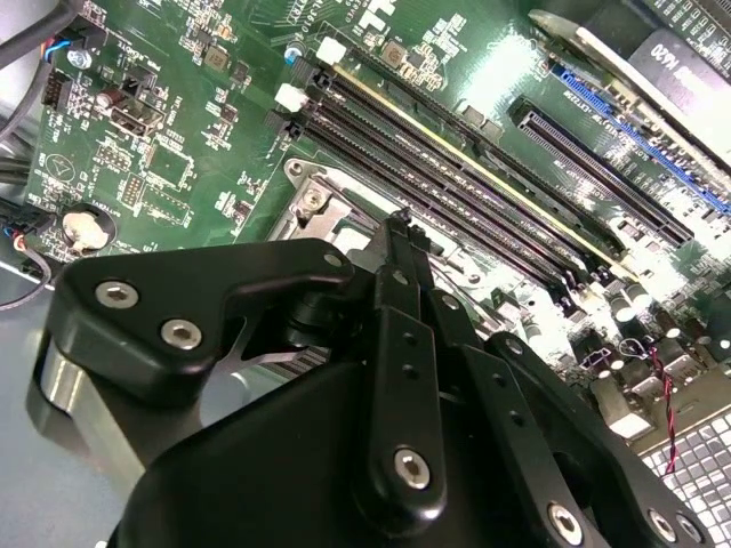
camera to point 232,227 distance pls
Round it. Tell me briefly.
Answer:
The depth is 20 cm.
Give me the range from the camera to point 25,59. Round it. Tell me briefly.
Answer:
I'd estimate 18 cm.
For the log: distance between point 257,133 and point 35,120? Round it. Tell me briefly.
Answer:
About 10 cm.
Distance from camera to point 278,196: does it exceed 38 cm? Return a boolean.
Answer:
false
